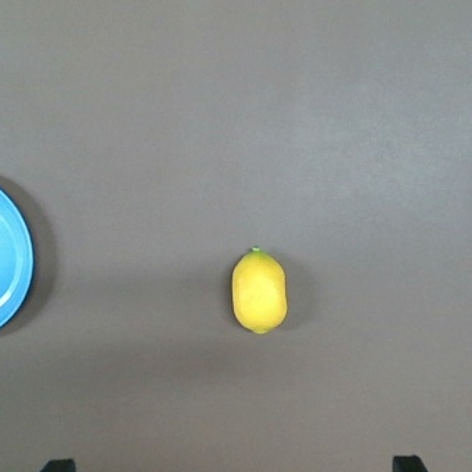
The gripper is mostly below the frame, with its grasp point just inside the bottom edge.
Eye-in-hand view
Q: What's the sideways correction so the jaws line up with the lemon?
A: Right: 0.2 centimetres.
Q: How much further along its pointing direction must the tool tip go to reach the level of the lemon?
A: 38.0 centimetres.
